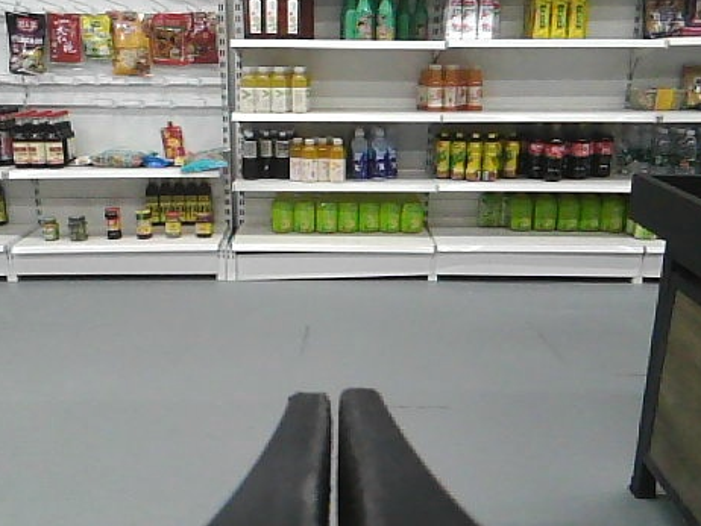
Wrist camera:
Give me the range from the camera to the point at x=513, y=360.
About 252.1 centimeters from the camera.

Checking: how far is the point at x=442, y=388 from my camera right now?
That's 230.5 centimeters.

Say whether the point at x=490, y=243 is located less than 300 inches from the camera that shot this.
Yep

